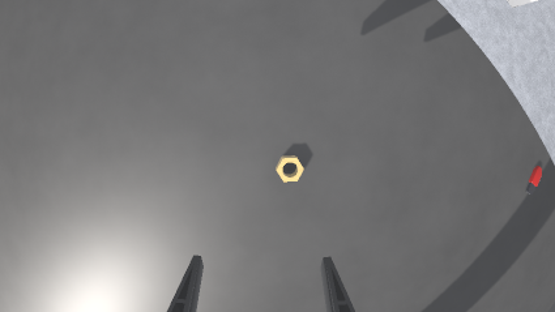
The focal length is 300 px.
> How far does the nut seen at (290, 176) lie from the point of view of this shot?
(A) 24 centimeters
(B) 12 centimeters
(A)
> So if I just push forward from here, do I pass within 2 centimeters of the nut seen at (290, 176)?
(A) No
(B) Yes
(A)
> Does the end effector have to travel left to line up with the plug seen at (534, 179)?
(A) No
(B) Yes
(A)
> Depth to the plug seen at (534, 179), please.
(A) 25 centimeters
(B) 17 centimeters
(A)
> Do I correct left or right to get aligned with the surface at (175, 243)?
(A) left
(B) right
(A)
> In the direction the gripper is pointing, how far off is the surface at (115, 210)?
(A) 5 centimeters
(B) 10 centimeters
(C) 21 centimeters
(B)
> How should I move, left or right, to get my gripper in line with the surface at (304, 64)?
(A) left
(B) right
(B)
